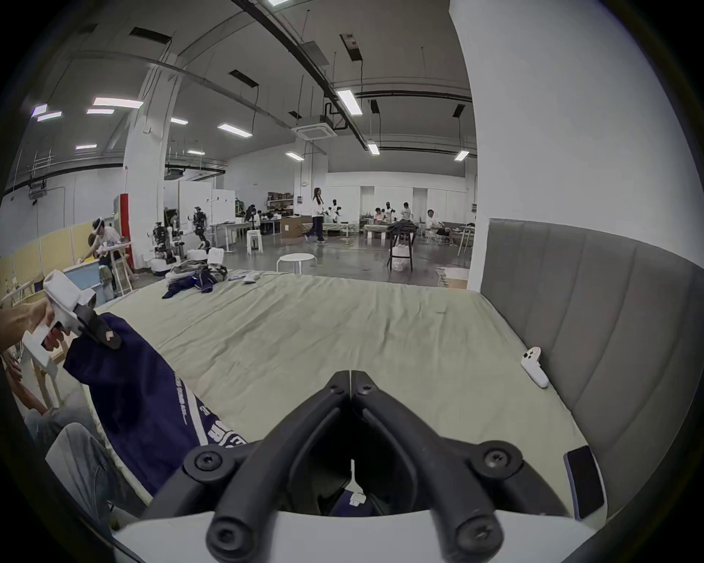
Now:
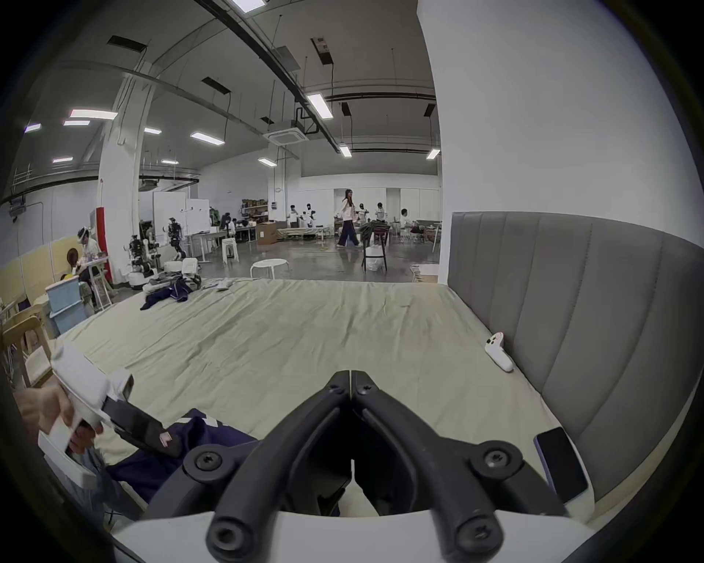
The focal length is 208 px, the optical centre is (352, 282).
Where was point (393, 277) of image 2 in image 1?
[418, 278]
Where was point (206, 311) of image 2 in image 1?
[233, 304]
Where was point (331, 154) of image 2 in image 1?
[359, 151]
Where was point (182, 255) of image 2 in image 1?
[206, 244]
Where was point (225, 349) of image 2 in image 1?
[254, 348]
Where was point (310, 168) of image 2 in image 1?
[337, 163]
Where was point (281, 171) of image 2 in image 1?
[308, 166]
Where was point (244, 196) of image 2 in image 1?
[270, 189]
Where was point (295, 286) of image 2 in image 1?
[326, 283]
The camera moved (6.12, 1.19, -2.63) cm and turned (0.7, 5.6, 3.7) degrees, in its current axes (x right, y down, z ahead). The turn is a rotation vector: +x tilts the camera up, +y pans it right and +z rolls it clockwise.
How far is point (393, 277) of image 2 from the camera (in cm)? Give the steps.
Same point in image 1: (418, 278)
Lens distortion: small
Corrected for the turn = (418, 278) rotated by (-0.7, -5.6, -3.7) degrees = (396, 277)
Parallax in x = 396 - 393 = 3 px, too small to triangulate
Depth by eye ≈ 297.8 cm
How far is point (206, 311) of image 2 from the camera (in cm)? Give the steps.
Same point in image 1: (233, 304)
Lens distortion: too large to triangulate
Depth by eye ≈ 72.7 cm
